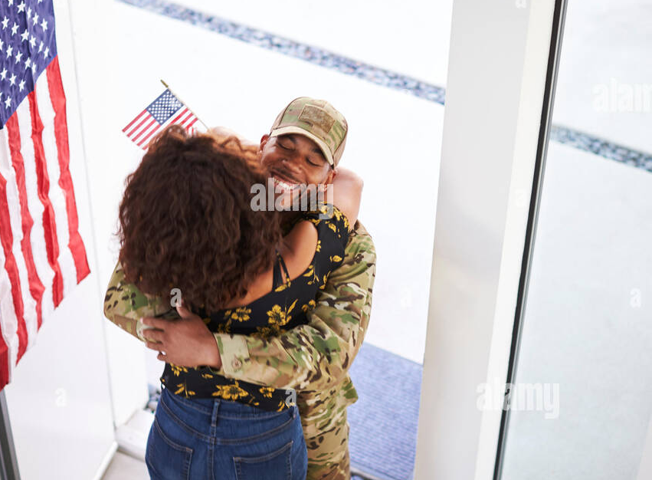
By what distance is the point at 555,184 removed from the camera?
101 inches

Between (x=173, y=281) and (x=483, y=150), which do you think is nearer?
(x=173, y=281)

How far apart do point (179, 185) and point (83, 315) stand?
1546 mm

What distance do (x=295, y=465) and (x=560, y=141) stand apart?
3.81 feet

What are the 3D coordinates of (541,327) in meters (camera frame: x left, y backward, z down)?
(-0.68, -2.81, 0.27)

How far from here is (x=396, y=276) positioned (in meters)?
5.01

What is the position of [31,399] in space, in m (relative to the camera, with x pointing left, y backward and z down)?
(1.00, -2.97, 0.54)

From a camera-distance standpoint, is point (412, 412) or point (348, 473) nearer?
point (348, 473)

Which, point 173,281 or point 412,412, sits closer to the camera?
point 173,281

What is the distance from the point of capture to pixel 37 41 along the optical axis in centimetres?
260

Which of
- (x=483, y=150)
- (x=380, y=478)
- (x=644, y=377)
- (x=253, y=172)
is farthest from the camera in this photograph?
(x=380, y=478)

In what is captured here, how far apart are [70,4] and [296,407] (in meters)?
1.52

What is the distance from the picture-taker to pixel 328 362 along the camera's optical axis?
2117 mm

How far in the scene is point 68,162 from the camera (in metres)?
2.89

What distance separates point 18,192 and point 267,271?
0.94m

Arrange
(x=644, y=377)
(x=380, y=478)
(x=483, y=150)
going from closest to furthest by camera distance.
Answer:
(x=483, y=150) < (x=644, y=377) < (x=380, y=478)

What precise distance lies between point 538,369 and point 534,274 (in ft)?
1.16

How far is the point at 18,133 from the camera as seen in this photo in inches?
99.4

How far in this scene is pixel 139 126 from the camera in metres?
2.83

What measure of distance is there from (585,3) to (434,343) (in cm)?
108

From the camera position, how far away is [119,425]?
383cm

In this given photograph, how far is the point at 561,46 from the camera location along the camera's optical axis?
7.76 feet

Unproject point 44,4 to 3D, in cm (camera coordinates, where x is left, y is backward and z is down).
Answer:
(84, -262, -71)
